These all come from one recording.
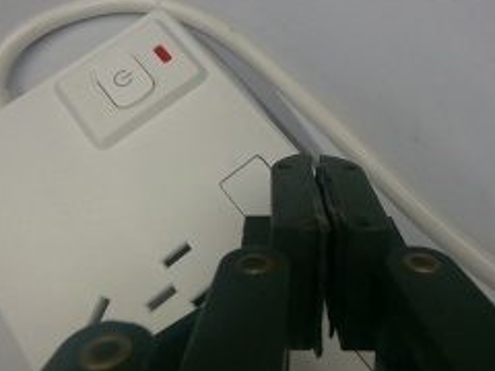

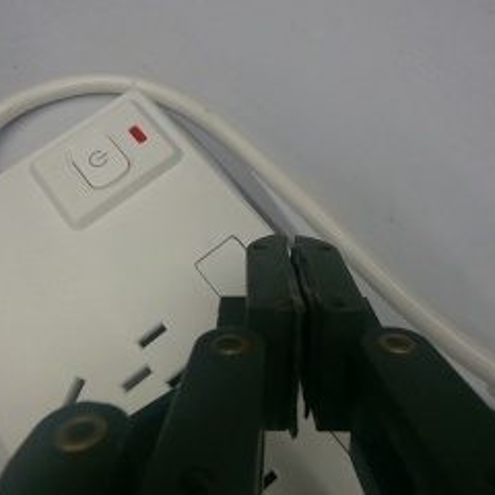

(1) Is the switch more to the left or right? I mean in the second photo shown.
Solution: left
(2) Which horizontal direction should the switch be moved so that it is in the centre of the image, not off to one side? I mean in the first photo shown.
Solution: right
